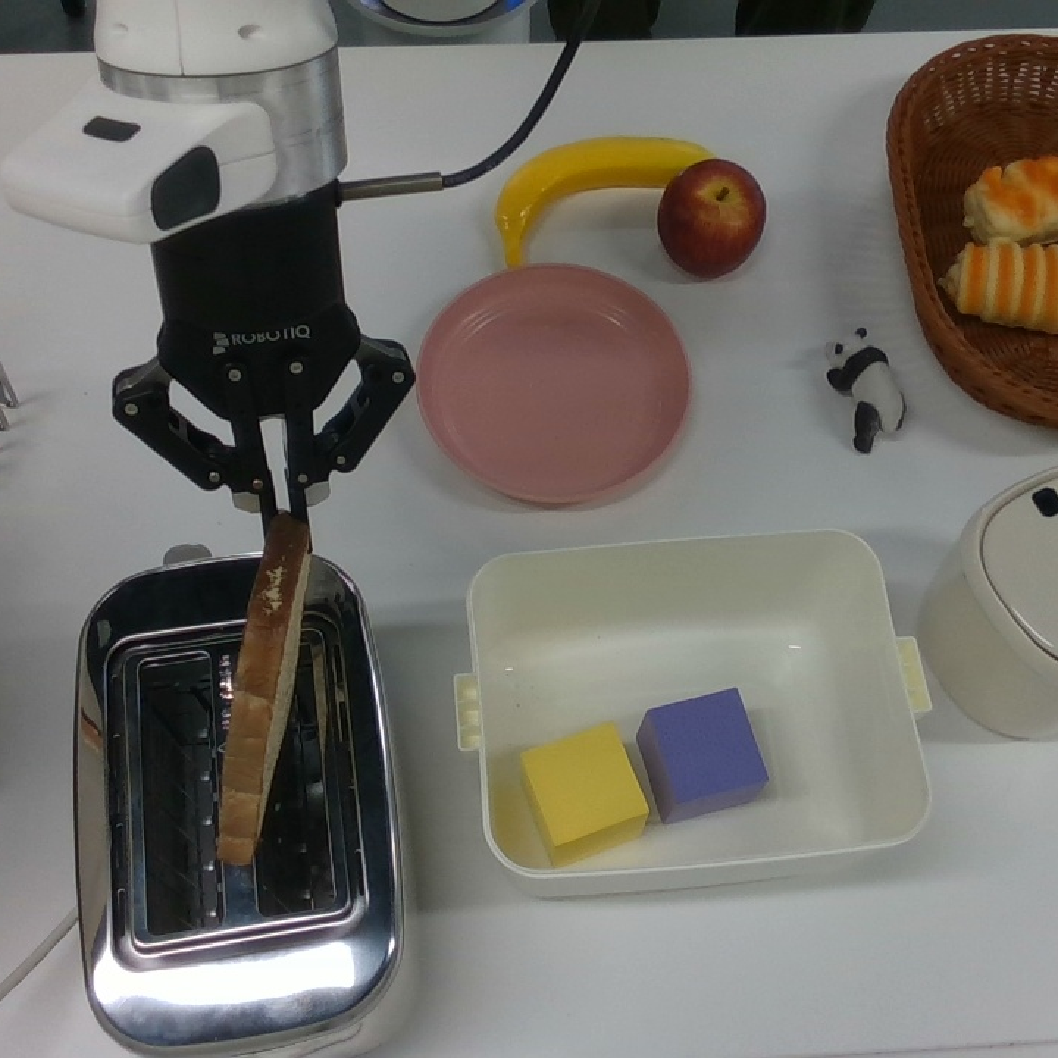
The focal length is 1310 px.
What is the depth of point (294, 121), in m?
0.47
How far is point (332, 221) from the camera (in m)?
0.52
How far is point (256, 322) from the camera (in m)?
0.51
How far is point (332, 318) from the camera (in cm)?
54.9
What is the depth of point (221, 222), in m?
0.49
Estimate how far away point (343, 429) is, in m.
0.60
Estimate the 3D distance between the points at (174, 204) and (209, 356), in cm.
10.5
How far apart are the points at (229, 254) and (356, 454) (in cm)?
12.1
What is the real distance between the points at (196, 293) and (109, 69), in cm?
8.6
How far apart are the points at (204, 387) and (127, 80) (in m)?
0.13
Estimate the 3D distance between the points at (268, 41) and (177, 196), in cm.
6.3
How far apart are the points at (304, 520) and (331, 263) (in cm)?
13.0
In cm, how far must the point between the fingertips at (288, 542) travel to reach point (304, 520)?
2.3
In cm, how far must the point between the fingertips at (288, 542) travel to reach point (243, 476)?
5.1
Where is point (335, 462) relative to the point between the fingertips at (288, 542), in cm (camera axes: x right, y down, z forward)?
2.7, -3.7, -3.2
